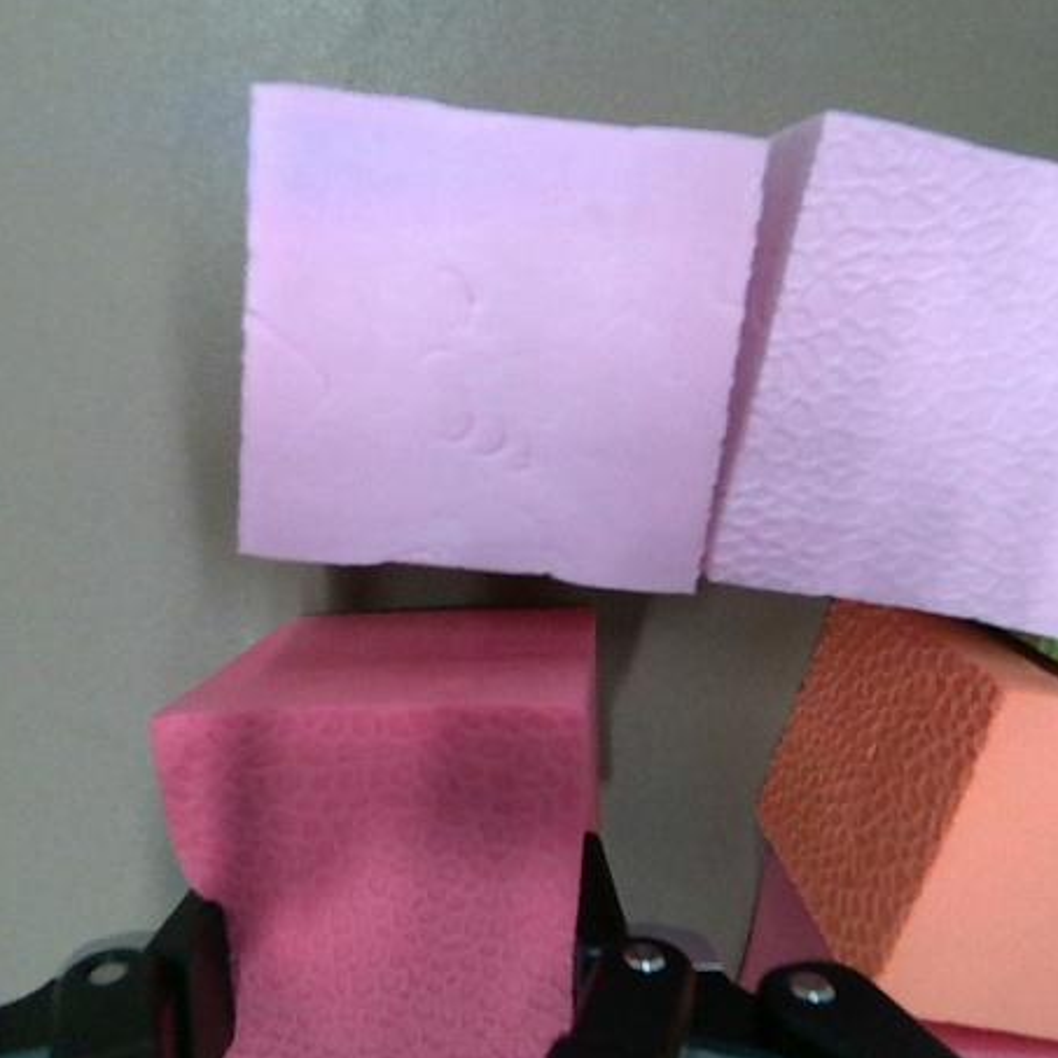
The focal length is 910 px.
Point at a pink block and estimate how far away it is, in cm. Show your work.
Position in the image: (975, 360)
Endpoints: (932, 610), (1008, 154)
Apparent span = √((1008 - 932)² + (610 - 154)²) = 462 px
Actual span ≈ 5.9 cm
Distance from the camera = focal length × actual span / apparent span = 910 × 5.9 / 462 = 11.6 cm
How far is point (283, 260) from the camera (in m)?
0.111
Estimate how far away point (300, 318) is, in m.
0.113
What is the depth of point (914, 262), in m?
0.111
